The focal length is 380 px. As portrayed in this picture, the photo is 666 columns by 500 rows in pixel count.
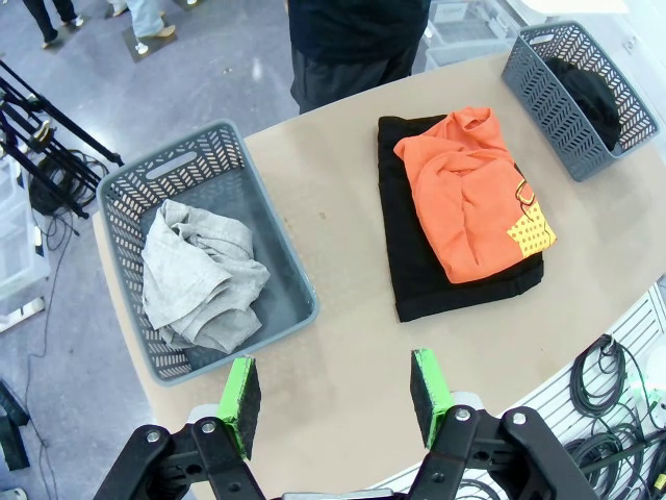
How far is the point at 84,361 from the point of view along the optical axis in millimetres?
1332

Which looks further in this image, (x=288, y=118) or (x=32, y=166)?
(x=288, y=118)

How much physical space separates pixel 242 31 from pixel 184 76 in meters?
0.419

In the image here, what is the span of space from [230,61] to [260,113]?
0.401 m

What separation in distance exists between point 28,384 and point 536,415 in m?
2.001

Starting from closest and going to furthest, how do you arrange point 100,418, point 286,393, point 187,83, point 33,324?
point 286,393, point 100,418, point 33,324, point 187,83

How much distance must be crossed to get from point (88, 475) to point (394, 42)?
1947 millimetres

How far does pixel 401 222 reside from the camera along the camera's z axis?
56.4 cm

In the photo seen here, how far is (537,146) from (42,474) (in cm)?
225.1

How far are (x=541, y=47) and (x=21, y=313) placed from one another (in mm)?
2179

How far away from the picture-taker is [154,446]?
0.080m

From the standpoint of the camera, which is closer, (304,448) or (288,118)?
(304,448)

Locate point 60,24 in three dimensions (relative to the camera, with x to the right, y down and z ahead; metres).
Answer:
(-2.002, -1.678, 1.882)

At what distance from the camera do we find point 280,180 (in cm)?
60.1

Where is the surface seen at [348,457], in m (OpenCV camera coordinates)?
(0.024, 0.302, 0.496)

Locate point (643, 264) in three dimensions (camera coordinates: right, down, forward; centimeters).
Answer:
(63.2, 2.5, 57.6)

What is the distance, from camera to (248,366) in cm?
12.3

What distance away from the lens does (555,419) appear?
63.7cm

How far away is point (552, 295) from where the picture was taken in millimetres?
560

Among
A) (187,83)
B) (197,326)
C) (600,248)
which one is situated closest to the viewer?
(197,326)

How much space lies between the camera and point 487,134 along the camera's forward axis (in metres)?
0.538

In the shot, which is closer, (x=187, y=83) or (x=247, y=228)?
(x=247, y=228)

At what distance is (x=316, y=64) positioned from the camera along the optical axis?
0.814 m
